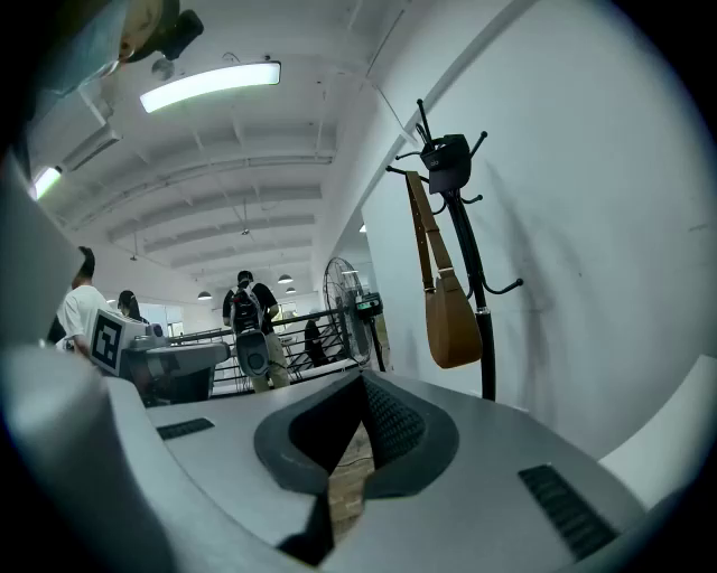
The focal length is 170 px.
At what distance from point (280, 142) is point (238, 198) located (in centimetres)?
159.5

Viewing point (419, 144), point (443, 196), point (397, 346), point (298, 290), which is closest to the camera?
point (443, 196)

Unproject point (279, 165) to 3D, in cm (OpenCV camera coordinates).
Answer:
(-128.2, -193.0, 218.2)

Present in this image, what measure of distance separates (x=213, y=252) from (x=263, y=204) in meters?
2.343

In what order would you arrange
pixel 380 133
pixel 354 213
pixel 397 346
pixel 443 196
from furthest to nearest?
1. pixel 354 213
2. pixel 397 346
3. pixel 380 133
4. pixel 443 196

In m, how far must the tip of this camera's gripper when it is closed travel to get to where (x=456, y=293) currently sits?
0.325

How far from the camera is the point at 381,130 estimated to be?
1.102 meters

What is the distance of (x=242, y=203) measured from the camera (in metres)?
2.849

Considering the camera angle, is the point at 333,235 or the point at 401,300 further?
the point at 333,235

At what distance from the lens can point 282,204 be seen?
10.694 ft

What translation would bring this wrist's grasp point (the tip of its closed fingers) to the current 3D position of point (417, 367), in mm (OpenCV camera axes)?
(495, 645, 1225)

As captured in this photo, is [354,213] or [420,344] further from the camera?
[354,213]

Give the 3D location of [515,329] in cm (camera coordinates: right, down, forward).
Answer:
(67.8, 18.7, 57.1)

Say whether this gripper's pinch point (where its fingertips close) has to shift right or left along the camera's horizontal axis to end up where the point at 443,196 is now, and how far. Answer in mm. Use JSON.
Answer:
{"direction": "right", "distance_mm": 289}

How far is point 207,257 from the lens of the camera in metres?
3.766

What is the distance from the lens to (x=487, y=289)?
46.1 centimetres

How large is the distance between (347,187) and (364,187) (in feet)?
1.744

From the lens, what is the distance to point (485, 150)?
52.8 centimetres

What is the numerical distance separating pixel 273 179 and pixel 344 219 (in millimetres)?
1718

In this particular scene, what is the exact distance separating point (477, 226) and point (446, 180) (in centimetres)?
43.4

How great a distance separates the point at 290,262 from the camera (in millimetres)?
5065

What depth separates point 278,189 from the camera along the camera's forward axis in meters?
2.942

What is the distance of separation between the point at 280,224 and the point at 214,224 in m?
1.564

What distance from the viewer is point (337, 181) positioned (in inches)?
90.33

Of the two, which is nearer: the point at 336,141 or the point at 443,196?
the point at 443,196

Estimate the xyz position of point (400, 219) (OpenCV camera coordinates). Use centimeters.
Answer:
(31.5, -52.7, 125.8)

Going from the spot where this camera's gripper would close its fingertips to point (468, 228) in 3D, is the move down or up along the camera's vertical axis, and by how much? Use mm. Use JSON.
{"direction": "up", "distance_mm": 240}
